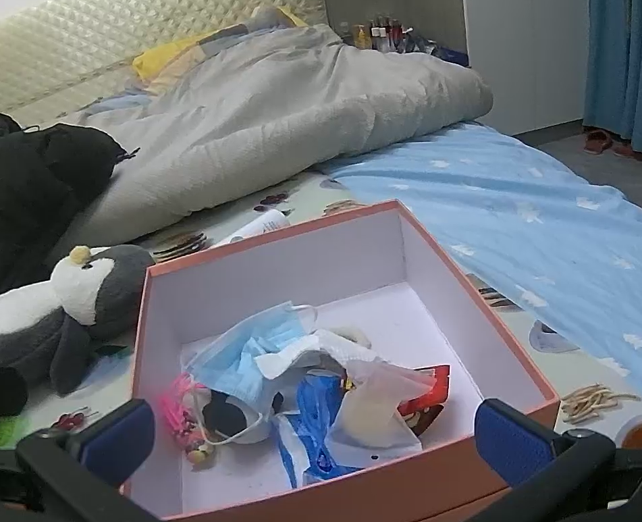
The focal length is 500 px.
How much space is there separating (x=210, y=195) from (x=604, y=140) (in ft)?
6.759

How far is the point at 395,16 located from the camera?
81.94 inches

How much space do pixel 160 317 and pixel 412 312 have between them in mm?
292

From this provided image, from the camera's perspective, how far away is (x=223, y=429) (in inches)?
17.12

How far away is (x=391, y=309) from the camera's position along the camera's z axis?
0.593 m

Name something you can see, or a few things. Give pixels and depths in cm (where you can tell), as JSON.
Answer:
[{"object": "blue face mask", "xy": [240, 353], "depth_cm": 50.6}, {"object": "open pink box", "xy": [510, 360], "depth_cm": 36.5}, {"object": "grey duvet", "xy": [281, 117]}]

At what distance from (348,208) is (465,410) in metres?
0.438

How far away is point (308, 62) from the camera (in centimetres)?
133.9

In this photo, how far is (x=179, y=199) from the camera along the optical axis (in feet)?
2.644

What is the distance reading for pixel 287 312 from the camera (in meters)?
0.549

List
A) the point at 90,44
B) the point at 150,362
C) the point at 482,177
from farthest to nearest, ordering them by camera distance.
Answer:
the point at 90,44 > the point at 482,177 > the point at 150,362

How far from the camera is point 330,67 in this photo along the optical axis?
4.342ft

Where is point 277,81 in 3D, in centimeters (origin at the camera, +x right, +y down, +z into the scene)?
(-10.5, -44.1, 117.4)

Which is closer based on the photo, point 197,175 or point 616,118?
point 197,175

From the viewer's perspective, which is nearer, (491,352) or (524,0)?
(491,352)

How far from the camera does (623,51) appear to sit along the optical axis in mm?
1831

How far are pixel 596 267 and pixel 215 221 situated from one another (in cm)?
61.5

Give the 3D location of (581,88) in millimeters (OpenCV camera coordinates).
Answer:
(1262, -849, 2102)
